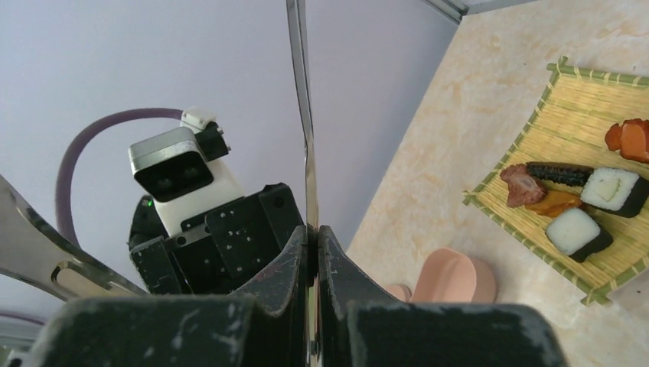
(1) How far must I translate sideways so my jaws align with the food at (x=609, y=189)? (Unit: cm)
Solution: 27.8 cm right to line up with the food at (x=609, y=189).
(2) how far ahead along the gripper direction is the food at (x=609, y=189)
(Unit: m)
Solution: Something like 0.118 m.
